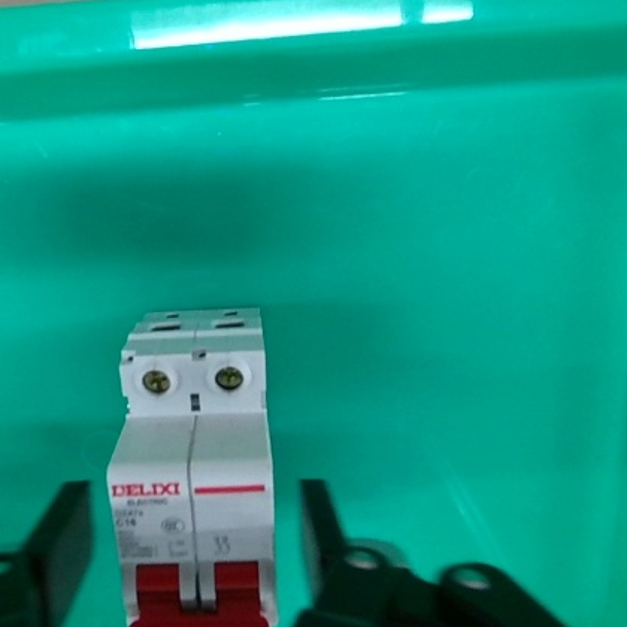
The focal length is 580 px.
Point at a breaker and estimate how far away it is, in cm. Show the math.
Position in the image: (190, 466)
Opposite edges: (108, 484), (272, 478)
Size in the image = √((272 − 108)² + (484 − 478)²) = 164 px
True size ≈ 3.5 cm
Depth = focal length × true size / size in the image = 580 × 3.5 / 164 = 12.4 cm
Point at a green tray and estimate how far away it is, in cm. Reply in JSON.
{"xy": [439, 167], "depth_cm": 16.5}
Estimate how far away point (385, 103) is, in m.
0.160
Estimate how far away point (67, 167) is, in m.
0.167
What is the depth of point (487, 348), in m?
0.180
